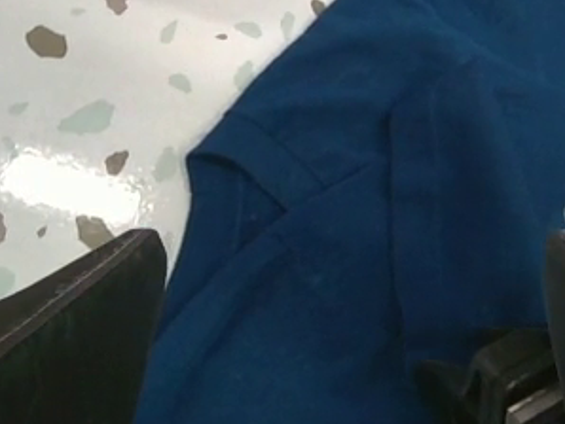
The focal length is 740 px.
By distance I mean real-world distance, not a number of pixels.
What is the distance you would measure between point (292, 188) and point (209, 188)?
0.039 metres

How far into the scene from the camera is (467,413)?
29.4 cm

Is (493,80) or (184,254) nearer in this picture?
(184,254)

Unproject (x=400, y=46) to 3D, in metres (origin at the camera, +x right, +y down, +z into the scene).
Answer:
(0.061, -0.085, 0.370)

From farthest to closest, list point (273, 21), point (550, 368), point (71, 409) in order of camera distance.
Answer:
point (273, 21), point (550, 368), point (71, 409)

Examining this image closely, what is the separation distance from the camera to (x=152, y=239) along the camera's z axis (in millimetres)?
148

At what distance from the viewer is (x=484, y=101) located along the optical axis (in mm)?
360

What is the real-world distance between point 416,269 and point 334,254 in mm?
41

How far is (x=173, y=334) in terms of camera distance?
33.0cm

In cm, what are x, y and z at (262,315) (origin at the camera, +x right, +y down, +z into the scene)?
(-0.8, 4.6, 34.4)

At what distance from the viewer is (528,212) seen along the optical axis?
356 millimetres

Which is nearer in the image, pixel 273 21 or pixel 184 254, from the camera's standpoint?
pixel 184 254

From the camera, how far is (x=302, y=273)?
1.147 ft

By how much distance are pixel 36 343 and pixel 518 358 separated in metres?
0.167

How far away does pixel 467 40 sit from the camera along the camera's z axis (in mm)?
380

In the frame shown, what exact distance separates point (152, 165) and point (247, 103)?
52 mm

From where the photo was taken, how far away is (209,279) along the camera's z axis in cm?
34.4

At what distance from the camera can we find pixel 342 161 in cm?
36.2

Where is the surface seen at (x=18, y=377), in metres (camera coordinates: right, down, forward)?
(-0.031, 0.020, 0.097)

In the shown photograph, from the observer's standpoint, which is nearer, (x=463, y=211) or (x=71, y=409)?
(x=71, y=409)

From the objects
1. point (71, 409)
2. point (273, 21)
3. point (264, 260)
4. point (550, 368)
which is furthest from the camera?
point (273, 21)

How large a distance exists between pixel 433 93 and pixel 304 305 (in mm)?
124

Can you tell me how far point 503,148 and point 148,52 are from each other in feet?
0.584
